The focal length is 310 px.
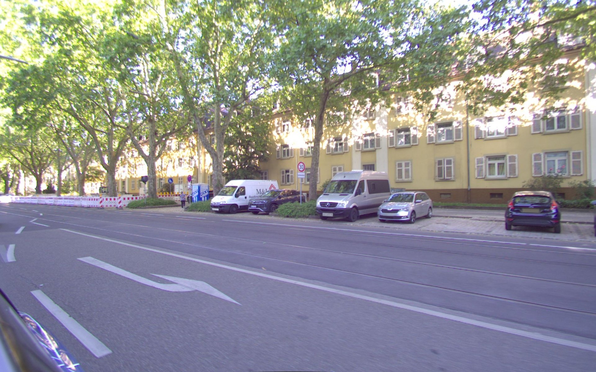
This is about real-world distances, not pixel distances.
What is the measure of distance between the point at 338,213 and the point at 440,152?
583 inches

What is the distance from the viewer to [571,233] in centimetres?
1141

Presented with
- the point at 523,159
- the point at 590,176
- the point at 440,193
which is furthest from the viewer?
the point at 440,193

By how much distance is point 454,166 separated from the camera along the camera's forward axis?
80.7ft

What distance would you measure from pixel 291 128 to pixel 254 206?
17.3 meters

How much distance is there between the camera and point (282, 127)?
120 feet

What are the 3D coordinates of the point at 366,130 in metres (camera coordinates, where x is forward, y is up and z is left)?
(29.36, 5.02, -6.92)

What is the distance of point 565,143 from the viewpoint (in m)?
20.5

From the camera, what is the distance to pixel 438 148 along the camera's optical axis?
25.4 metres

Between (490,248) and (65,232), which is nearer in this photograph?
(490,248)

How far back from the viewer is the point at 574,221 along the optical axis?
13821 mm

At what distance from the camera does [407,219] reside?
14158 millimetres

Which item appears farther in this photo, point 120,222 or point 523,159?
point 523,159

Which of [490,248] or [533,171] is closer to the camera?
[490,248]

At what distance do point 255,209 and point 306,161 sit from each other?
1532 centimetres

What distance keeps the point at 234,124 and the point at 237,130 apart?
0.89 metres

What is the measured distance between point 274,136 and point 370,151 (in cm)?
1251

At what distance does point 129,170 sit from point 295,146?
40.8m

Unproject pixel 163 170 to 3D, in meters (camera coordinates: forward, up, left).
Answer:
(52.09, 2.44, 21.83)

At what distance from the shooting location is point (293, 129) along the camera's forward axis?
115ft

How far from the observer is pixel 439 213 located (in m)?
19.6

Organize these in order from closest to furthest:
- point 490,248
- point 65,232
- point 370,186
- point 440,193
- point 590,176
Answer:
1. point 490,248
2. point 65,232
3. point 370,186
4. point 590,176
5. point 440,193

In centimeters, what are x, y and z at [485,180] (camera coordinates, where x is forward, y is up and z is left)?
(2329, 33, -1441)
